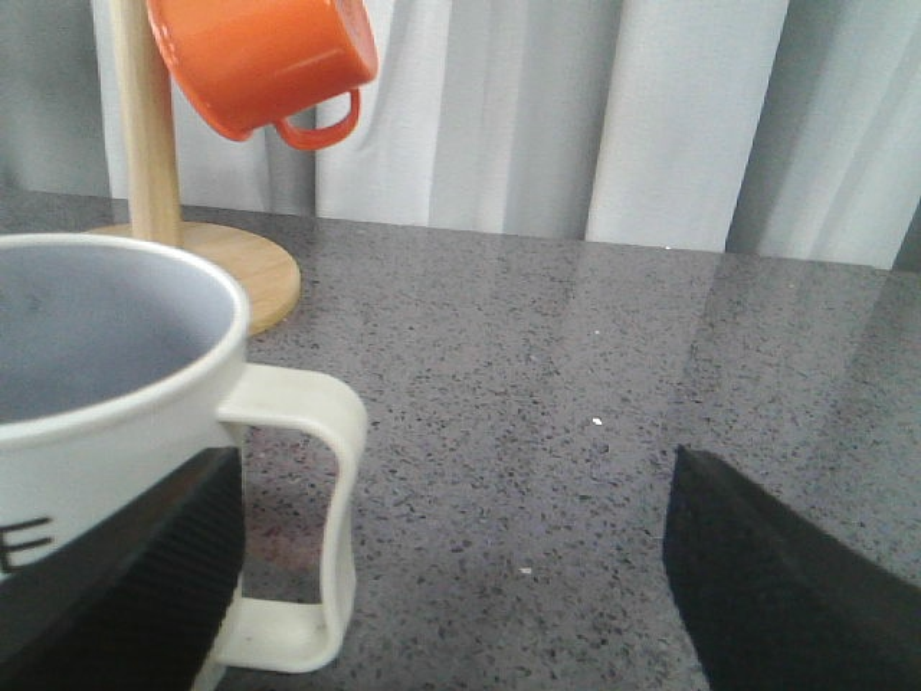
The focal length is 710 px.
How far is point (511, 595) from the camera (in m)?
0.21
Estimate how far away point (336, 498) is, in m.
0.14
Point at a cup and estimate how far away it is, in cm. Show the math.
Pixel: (251, 61)
Edges: (173, 74), (374, 74)
Size in pixels = 374 - 173 = 201 px
Physical size ~ 7.8 cm
Depth = focal length * physical size / size in pixels = 710 * 7.8 / 201 = 27.6 cm
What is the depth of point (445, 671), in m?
0.19
